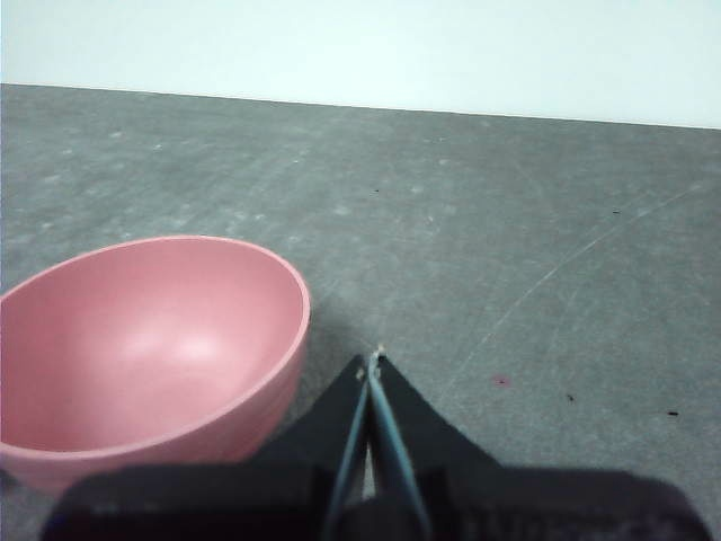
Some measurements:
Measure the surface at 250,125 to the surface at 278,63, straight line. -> 5.3 inches
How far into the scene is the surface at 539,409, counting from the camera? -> 10.9 inches
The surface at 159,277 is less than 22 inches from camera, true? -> yes
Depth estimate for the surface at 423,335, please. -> 12.9 inches
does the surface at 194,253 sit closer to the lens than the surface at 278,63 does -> yes
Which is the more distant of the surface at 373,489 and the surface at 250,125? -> the surface at 250,125
